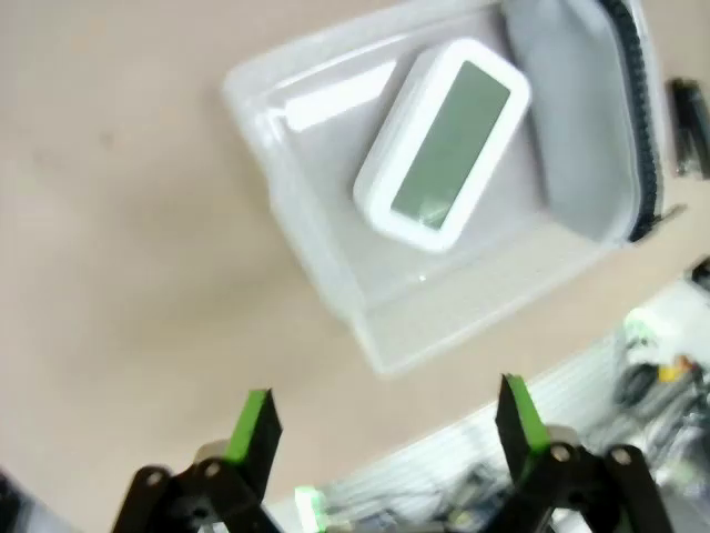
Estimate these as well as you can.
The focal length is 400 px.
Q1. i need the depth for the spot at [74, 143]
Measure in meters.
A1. Roughly 0.222 m

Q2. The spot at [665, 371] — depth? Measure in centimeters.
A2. Roughly 68.9 cm

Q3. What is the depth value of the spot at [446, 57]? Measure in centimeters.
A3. Roughly 22.8 cm

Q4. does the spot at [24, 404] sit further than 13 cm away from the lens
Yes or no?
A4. Yes

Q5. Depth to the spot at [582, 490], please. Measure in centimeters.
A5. Roughly 8.0 cm

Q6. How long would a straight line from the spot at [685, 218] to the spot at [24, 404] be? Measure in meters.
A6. Roughly 0.794 m

